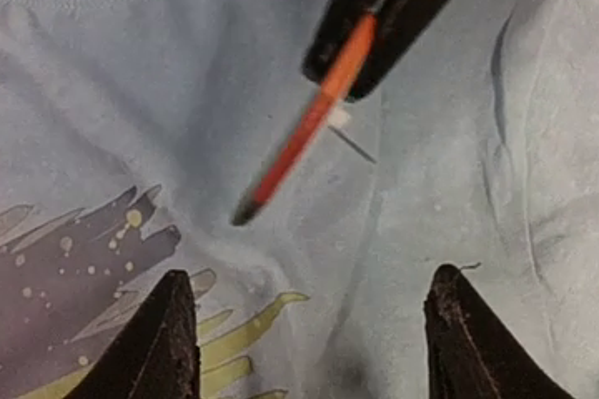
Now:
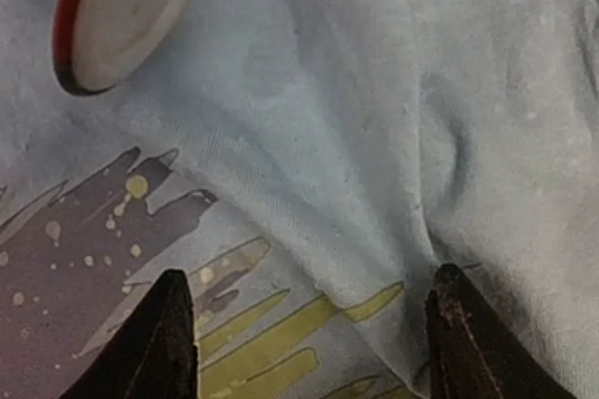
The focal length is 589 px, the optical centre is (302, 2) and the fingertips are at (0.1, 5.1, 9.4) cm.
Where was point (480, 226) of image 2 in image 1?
[389, 281]
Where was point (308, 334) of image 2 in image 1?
[247, 345]
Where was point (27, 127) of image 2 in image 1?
[57, 163]
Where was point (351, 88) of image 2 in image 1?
[307, 168]
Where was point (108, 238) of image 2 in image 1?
[109, 255]
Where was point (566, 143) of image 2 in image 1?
[461, 231]
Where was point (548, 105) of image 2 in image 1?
[451, 202]
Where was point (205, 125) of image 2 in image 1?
[188, 179]
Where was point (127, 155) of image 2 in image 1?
[128, 192]
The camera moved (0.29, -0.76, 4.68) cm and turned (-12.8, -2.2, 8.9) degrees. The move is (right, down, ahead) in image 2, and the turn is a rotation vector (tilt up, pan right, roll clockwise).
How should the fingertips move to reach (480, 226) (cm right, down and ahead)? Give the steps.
In image 1: (389, 281)
Lens distortion: too large to triangulate
Depth ≈ 10.2 cm
Right of the camera ≈ 3.3 cm
Down from the camera ≈ 4.2 cm
From the fingertips = (right, down, depth) − fingertips = (3.3, 4.2, 10.2) − (0.1, 5.1, 9.4) = (3.2, -0.9, 0.8) cm
Would the fingertips close on that exact spot? maybe
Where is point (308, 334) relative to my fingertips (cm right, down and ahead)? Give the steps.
In image 1: (247, 345)
Lens distortion: too large to triangulate
Depth ≈ 9.9 cm
Right of the camera ≈ 0.1 cm
Down from the camera ≈ 6.3 cm
From the fingertips = (right, down, depth) − fingertips = (0.1, 6.3, 9.9) − (0.1, 5.1, 9.4) = (0.0, 1.2, 0.5) cm
Would the fingertips close on that exact spot? maybe
